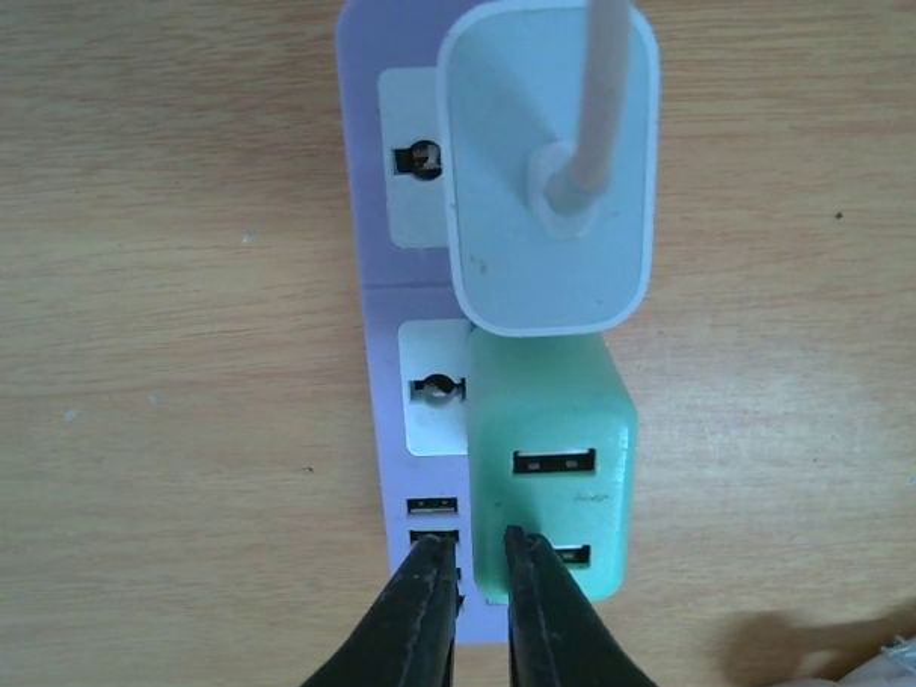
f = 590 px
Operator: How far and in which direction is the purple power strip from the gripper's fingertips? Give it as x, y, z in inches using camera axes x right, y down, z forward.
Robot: (-0.7, -3.6, 0.5)
